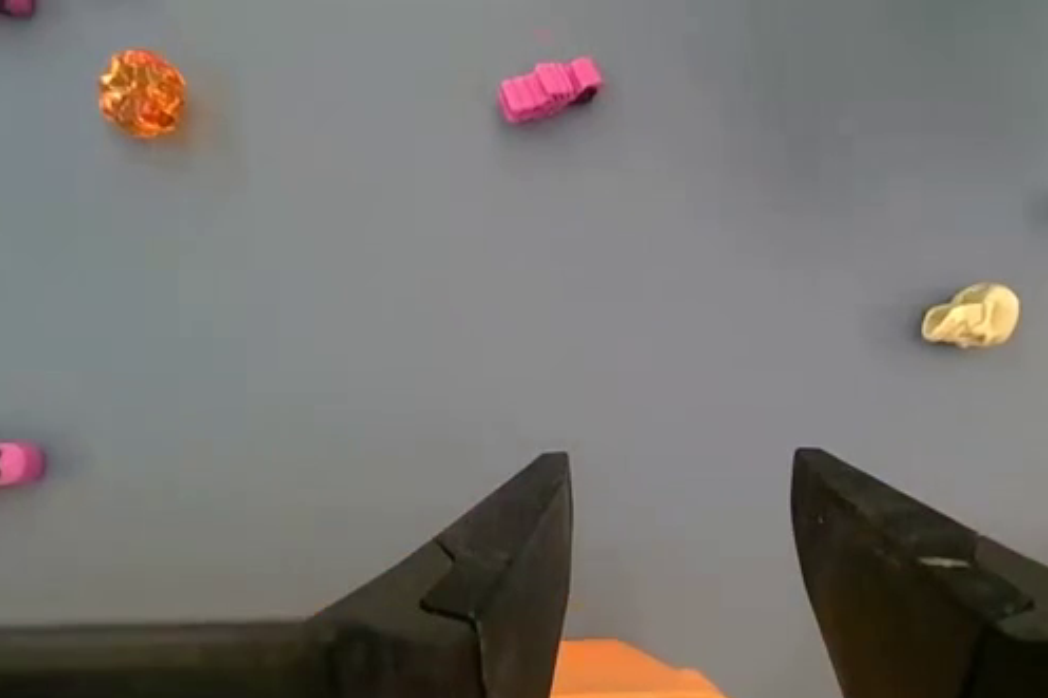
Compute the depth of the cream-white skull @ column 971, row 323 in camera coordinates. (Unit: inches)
~9.3 in
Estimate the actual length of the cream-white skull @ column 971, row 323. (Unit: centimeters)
~3.0 cm
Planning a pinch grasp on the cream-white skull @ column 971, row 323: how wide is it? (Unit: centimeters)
~2.1 cm
